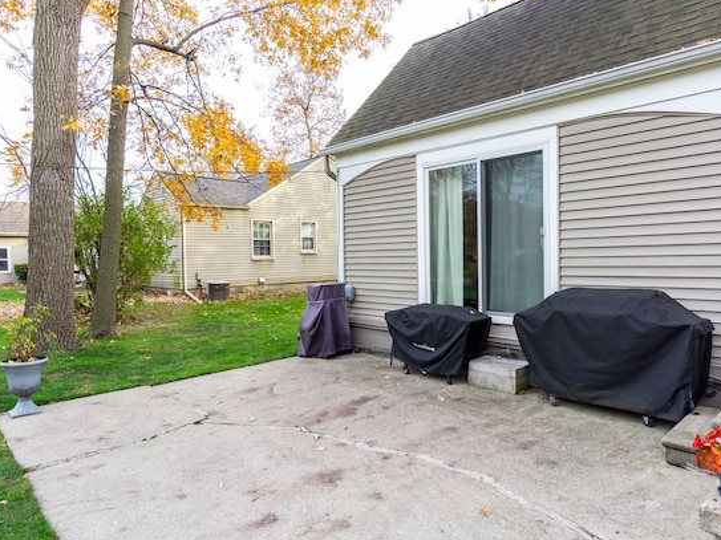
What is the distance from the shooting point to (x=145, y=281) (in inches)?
427

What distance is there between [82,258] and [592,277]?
372 inches

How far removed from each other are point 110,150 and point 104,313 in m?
2.88

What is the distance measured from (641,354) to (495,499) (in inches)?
71.8

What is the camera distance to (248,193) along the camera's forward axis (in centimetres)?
1753

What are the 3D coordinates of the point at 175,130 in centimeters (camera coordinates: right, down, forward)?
(-377, -286, 1023)

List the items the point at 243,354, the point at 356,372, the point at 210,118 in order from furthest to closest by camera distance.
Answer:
the point at 210,118, the point at 243,354, the point at 356,372

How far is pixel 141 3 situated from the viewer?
11.6 metres

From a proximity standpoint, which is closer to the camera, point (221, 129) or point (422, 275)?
point (422, 275)

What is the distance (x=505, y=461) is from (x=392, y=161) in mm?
4372

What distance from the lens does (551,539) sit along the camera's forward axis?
236 centimetres

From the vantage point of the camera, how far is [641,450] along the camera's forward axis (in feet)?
10.9

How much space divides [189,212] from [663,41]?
947 centimetres

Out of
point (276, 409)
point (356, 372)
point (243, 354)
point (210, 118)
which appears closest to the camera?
point (276, 409)

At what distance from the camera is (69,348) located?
291 inches

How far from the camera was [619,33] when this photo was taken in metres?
4.84

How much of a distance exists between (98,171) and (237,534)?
10109 mm

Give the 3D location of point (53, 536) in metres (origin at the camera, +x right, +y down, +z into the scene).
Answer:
(-1.55, 1.35, 2.53)

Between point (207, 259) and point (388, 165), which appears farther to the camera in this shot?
point (207, 259)

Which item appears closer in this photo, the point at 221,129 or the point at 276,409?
the point at 276,409

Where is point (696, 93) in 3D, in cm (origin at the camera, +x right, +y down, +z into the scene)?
(277, -145, 398)

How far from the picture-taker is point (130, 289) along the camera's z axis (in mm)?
10704

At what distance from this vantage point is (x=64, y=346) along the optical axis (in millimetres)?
7346
